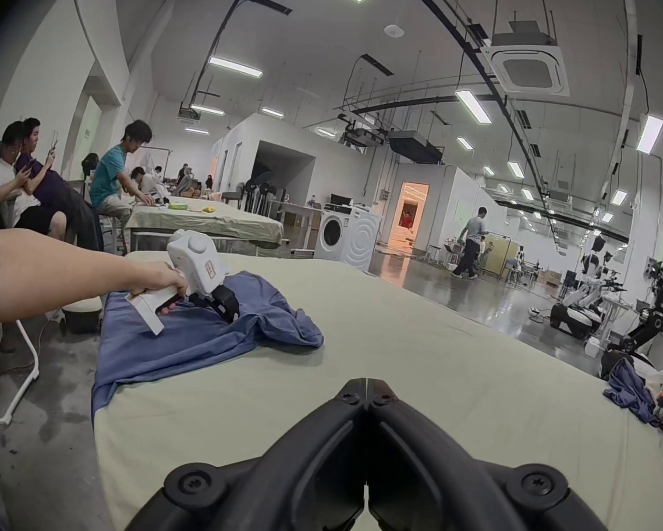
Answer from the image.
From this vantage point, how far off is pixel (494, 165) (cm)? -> 633.6
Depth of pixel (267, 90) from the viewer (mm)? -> 6566
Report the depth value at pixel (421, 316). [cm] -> 84.0
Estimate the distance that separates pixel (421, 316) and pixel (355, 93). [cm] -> 781.8
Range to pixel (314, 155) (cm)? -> 717.6
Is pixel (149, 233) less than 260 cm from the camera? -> Yes
